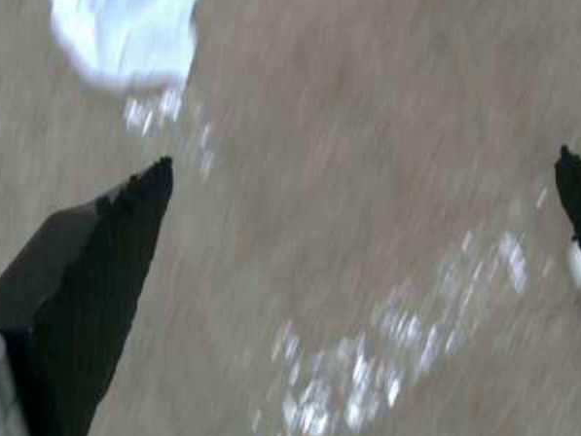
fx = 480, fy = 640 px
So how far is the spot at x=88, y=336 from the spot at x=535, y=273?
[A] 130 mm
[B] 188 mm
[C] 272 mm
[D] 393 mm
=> C
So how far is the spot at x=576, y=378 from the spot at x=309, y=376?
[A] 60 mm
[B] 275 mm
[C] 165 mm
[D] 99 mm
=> C
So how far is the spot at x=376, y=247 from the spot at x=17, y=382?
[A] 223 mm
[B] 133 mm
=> A
